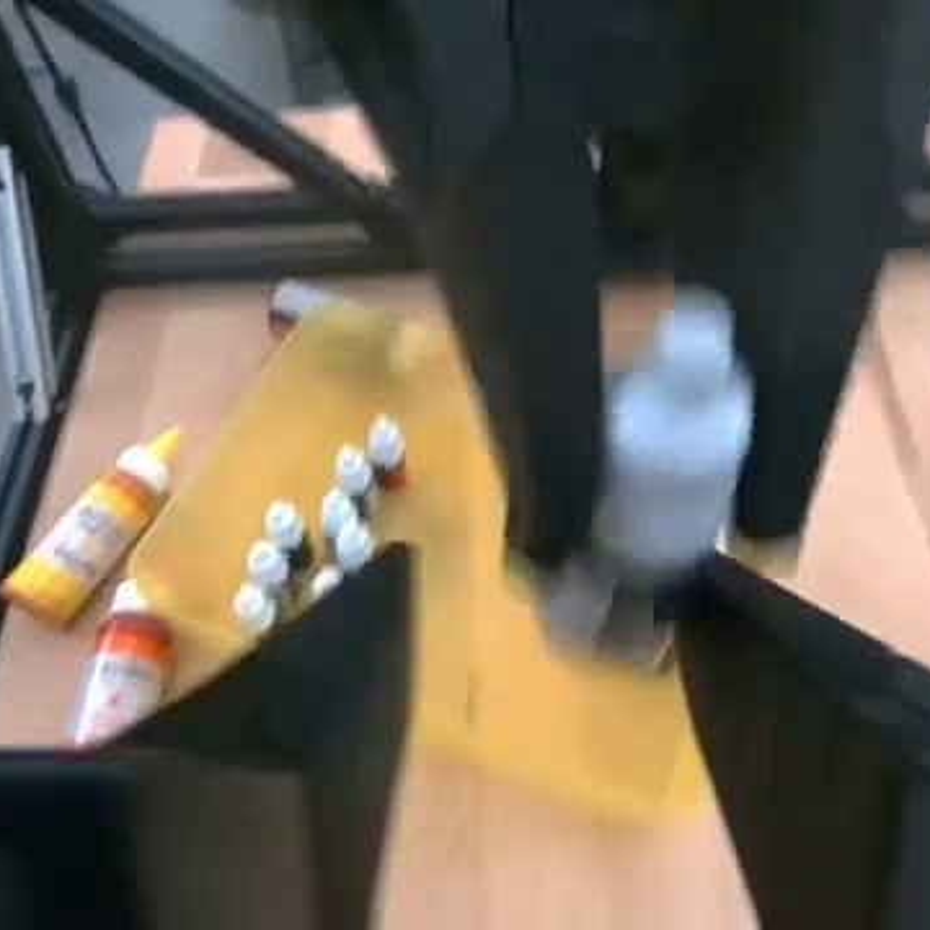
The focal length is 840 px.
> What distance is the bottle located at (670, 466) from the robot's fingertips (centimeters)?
About 3.1 cm
